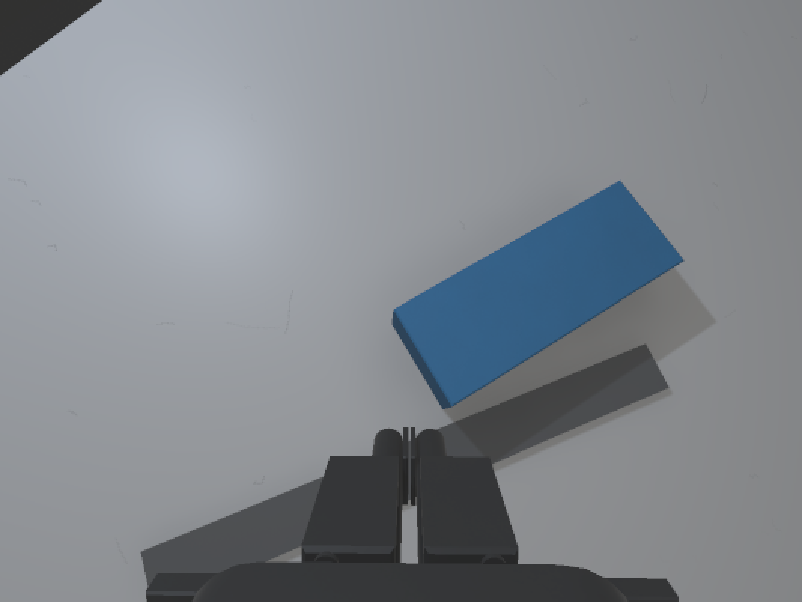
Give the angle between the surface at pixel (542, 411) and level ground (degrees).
0 deg
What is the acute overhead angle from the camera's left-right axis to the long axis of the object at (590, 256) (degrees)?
31 deg
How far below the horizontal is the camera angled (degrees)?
76 deg
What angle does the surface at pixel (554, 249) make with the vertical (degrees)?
90 deg
